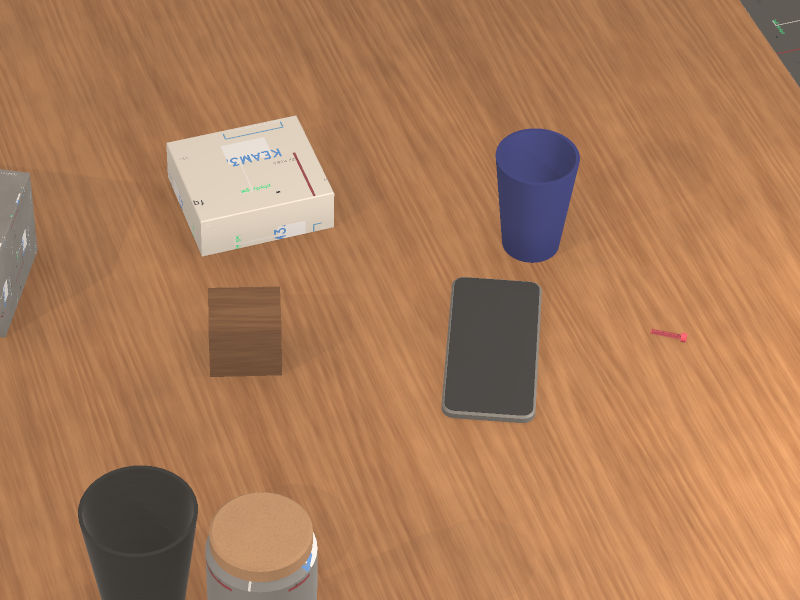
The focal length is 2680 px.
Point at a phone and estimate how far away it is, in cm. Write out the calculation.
Pixel: (492, 350)
Edge pixels: (446, 346), (538, 353)
Size in the image = sqrt((538 - 446)**2 + (353 - 346)**2) = 92 px
True size ~ 7.3 cm
Distance = focal length * true size / size in the image = 2680 * 7.3 / 92 = 212.7 cm
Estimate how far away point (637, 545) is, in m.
2.01
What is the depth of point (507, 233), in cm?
221.2
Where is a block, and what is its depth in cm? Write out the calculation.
Pixel: (245, 331)
Edge pixels: (244, 287), (246, 375)
Size in the image = sqrt((246 - 244)**2 + (375 - 287)**2) = 88 px
True size ~ 7.0 cm
Distance = focal length * true size / size in the image = 2680 * 7.0 / 88 = 213.2 cm
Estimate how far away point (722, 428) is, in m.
2.10
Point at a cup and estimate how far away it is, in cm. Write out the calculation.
Pixel: (136, 527)
Edge pixels: (82, 532), (194, 532)
Size in the image = 194 - 82 = 112 px
True size ~ 7.8 cm
Distance = focal length * true size / size in the image = 2680 * 7.8 / 112 = 186.6 cm
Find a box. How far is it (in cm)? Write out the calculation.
Pixel: (250, 185)
Edge pixels: (178, 200), (322, 169)
Size in the image = sqrt((322 - 178)**2 + (200 - 169)**2) = 147 px
True size ~ 12.3 cm
Distance = focal length * true size / size in the image = 2680 * 12.3 / 147 = 224.2 cm
